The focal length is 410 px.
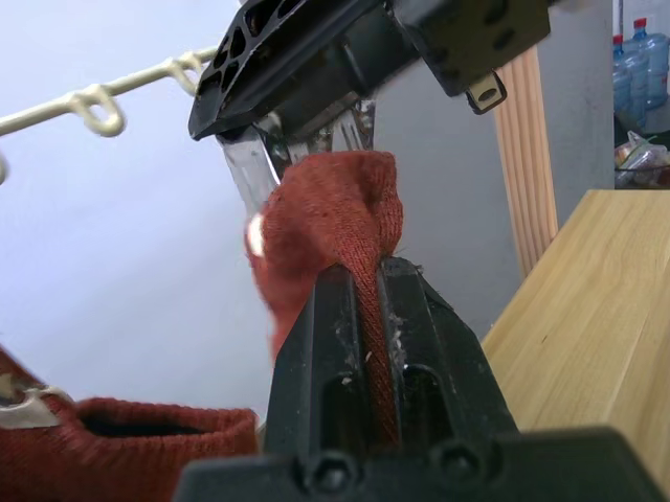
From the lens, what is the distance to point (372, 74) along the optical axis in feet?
0.433

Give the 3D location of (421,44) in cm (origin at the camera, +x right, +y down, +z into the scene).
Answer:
(2.3, -5.3, 10.7)

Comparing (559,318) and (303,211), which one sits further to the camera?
(559,318)

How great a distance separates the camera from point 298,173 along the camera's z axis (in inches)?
4.34

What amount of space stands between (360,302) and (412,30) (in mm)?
71

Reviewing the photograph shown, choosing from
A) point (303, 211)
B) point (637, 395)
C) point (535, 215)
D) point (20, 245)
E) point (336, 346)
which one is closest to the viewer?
point (336, 346)

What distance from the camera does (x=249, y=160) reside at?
149 millimetres

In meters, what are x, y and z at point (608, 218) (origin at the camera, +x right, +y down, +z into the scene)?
(0.294, -0.032, 0.434)

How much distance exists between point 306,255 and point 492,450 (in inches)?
2.73

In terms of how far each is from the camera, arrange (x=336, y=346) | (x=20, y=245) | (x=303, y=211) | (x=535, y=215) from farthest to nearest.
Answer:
(x=20, y=245) > (x=535, y=215) > (x=303, y=211) > (x=336, y=346)

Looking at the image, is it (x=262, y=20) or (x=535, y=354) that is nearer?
(x=262, y=20)

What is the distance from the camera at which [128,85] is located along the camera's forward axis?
0.138 meters

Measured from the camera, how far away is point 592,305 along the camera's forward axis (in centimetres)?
33.8

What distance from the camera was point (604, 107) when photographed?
2.965ft

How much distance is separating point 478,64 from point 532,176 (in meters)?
0.360

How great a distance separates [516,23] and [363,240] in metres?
0.070

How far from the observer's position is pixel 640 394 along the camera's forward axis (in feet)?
0.866

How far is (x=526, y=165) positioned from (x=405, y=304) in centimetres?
41.6

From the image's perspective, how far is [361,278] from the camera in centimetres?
9.0

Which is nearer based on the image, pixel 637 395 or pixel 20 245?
pixel 637 395

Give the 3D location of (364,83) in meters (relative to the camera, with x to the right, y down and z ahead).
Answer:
(0.010, -0.054, 0.134)

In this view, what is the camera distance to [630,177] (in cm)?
110.1

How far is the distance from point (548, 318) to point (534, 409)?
9.3 cm
